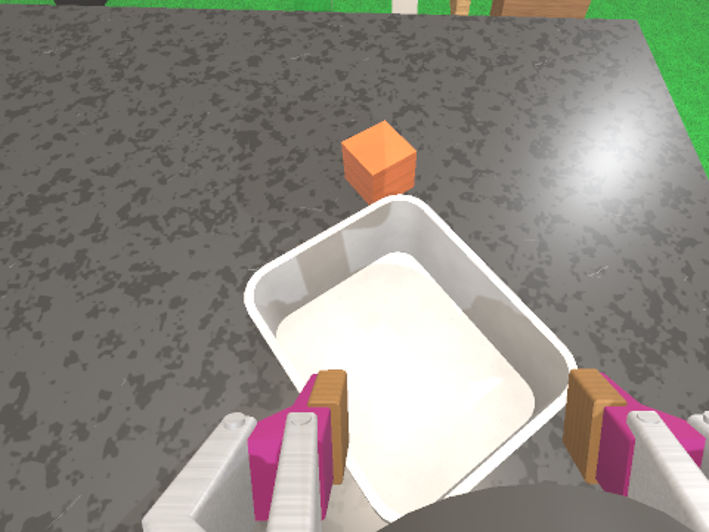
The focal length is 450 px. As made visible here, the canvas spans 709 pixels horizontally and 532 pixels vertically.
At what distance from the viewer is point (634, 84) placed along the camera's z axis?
0.390 metres

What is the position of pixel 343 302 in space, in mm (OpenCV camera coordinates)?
(-6, 23, 294)

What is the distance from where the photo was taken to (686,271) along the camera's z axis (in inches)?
11.52

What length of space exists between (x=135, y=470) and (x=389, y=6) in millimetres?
2200

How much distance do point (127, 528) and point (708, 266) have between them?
38.8cm

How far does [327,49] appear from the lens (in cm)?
43.4

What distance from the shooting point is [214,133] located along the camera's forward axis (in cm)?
38.2

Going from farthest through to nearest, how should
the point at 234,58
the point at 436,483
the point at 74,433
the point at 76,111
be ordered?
1. the point at 234,58
2. the point at 76,111
3. the point at 74,433
4. the point at 436,483

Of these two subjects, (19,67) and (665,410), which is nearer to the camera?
(665,410)

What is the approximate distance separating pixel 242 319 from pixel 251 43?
28.9cm

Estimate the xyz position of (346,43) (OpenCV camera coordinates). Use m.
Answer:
(-0.006, -0.214, 0.437)

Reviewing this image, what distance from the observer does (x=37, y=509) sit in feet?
0.814

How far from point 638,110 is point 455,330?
27.3 centimetres

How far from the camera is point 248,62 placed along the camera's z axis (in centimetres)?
42.8

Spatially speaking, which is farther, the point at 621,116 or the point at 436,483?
the point at 621,116

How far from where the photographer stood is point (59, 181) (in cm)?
36.4

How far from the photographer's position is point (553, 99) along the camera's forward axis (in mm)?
385
